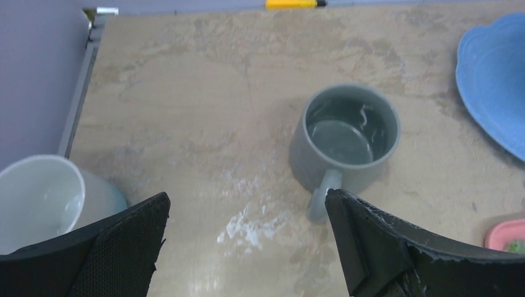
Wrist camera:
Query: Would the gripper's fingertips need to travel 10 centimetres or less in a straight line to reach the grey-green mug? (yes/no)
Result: no
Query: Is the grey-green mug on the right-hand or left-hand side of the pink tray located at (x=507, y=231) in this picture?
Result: left
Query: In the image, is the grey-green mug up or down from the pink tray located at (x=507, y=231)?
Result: up
